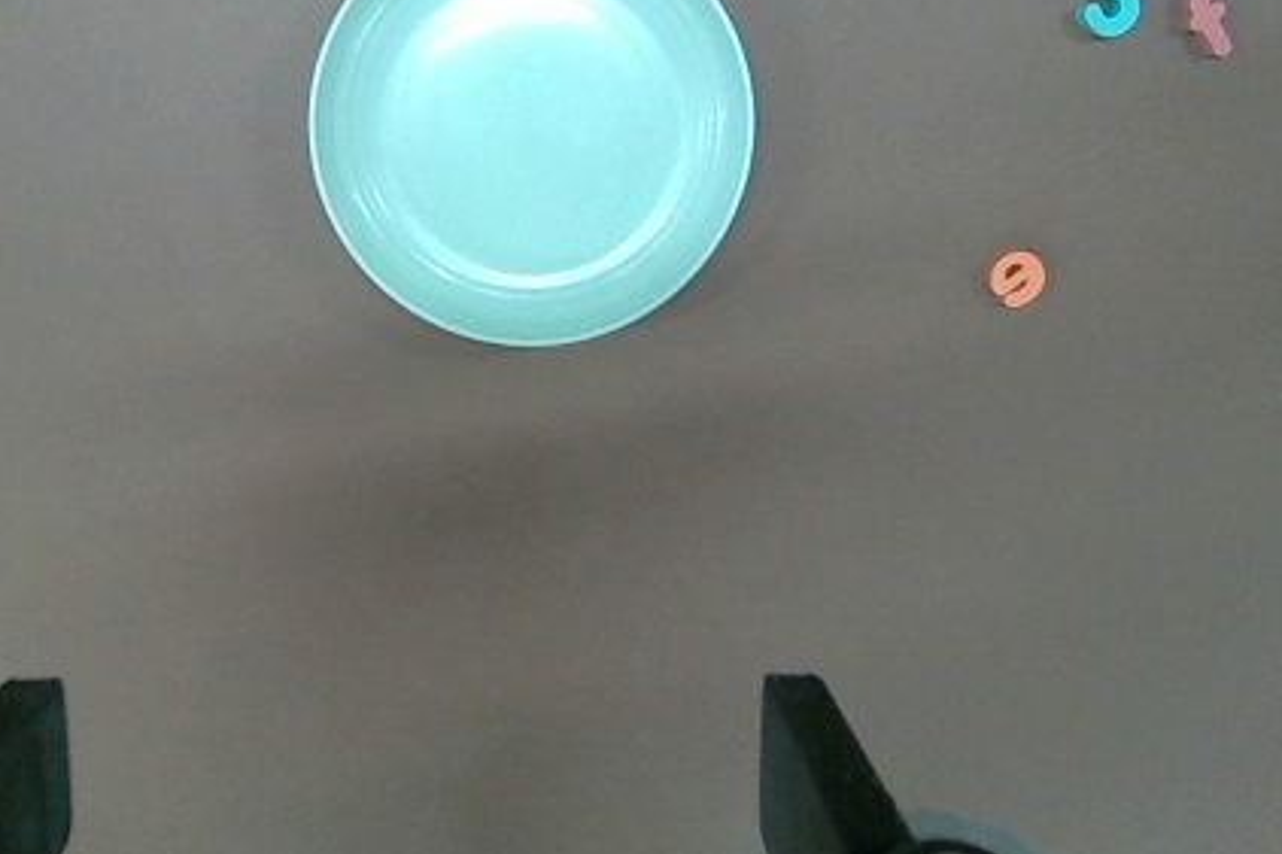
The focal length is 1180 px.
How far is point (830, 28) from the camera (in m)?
0.539
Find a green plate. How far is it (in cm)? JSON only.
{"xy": [533, 126], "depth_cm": 53.9}
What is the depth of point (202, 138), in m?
0.548
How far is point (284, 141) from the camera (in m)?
0.548
